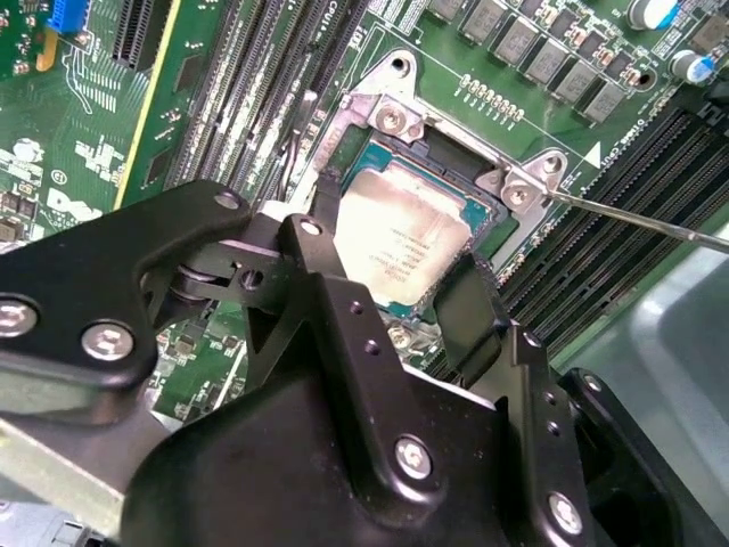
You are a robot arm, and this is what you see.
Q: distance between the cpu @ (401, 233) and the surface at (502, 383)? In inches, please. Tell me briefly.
Straight line: 2.4 inches.
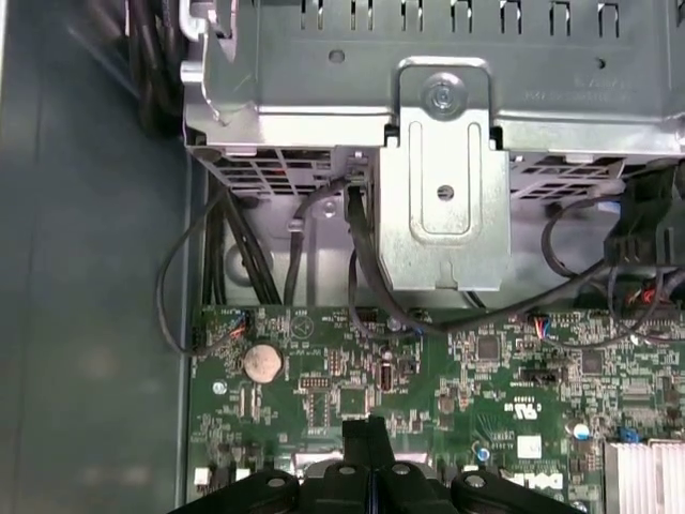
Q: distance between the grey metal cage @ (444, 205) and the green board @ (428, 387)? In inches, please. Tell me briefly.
Straight line: 4.6 inches.
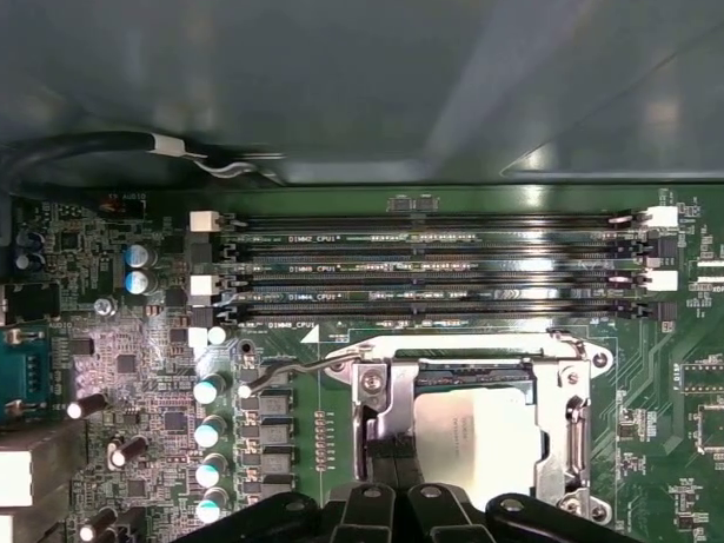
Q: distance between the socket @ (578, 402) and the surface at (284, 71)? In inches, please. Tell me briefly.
Straight line: 5.7 inches.
